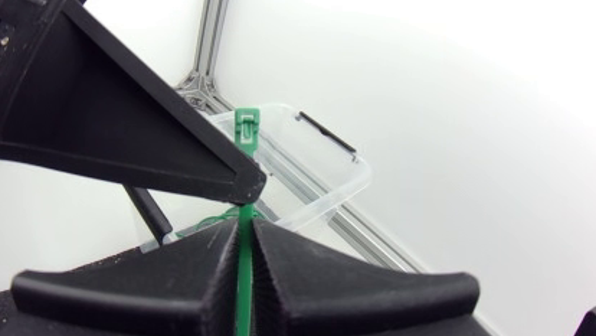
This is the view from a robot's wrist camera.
<question>How far off is the spot at (484, 289) from whoever took this picture (cm)? Answer in a sentence.</question>
<answer>Along the camera's viewing axis, the spot at (484, 289) is 46.0 cm out.</answer>
<question>the depth at the spot at (187, 186) (cm)? Answer in a sentence.</question>
<answer>The camera is separated from the spot at (187, 186) by 9.7 cm.</answer>
<question>How far back from the lens is the spot at (281, 38) (cm)? Answer in a sentence.</question>
<answer>The camera sees the spot at (281, 38) at a depth of 61.2 cm.</answer>
<question>What's the range from the camera to the spot at (313, 46) (cm)? Answer in a sentence.</question>
<answer>The spot at (313, 46) is at a depth of 57.0 cm.</answer>
<question>Looking at this photo, what's the depth of the spot at (23, 25) (cm)? Answer in a sentence.</question>
<answer>The camera is separated from the spot at (23, 25) by 5.3 cm.</answer>
<question>Estimate the distance from the camera to the spot at (15, 42). [cm] Answer in a sentence.</question>
<answer>The spot at (15, 42) is at a depth of 5.3 cm.</answer>
